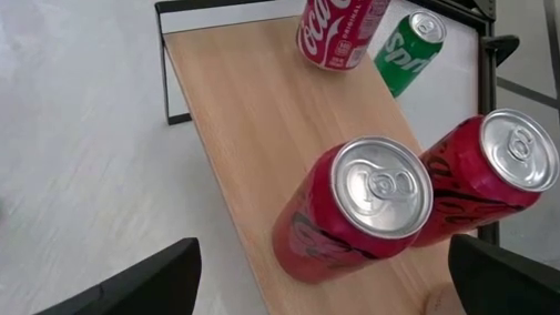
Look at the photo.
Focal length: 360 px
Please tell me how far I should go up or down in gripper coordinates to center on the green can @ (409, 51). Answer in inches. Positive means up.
2.7
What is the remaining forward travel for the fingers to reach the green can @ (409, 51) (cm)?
40.3
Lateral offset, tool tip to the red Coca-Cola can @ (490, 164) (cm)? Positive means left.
-10.2
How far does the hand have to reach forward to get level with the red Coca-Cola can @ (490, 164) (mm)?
101
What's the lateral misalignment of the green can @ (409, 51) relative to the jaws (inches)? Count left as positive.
-5.5
